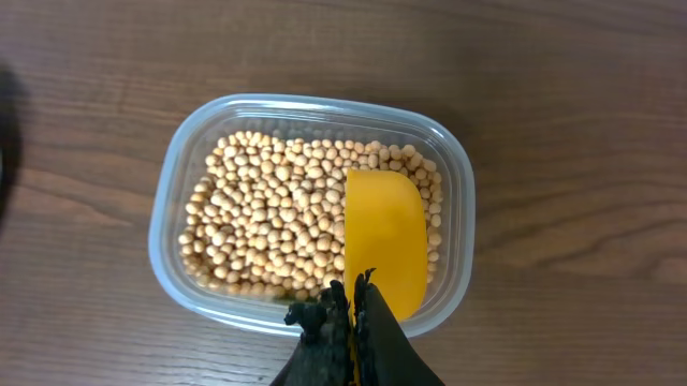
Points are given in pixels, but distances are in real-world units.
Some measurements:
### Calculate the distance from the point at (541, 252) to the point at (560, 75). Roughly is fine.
140 millimeters

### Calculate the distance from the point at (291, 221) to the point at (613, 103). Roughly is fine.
262 millimeters

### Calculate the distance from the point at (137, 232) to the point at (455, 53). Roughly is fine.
272 millimeters

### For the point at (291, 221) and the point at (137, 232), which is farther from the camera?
the point at (137, 232)

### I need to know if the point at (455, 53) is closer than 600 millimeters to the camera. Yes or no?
yes

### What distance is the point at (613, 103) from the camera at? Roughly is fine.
264 millimeters

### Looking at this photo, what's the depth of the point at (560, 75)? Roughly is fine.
269 millimeters

